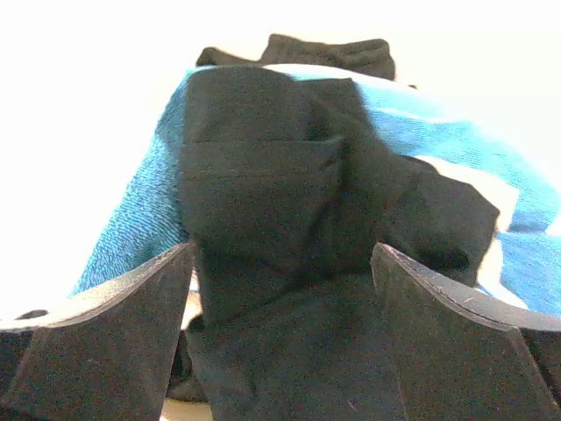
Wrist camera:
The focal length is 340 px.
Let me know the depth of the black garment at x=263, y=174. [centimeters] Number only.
15.8

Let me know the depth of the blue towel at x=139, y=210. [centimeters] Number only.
16.4

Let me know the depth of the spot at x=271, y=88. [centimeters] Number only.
17.2

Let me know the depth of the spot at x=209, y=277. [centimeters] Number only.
16.6

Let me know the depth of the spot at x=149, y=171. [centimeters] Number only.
17.0

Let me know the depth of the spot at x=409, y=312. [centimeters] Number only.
10.8

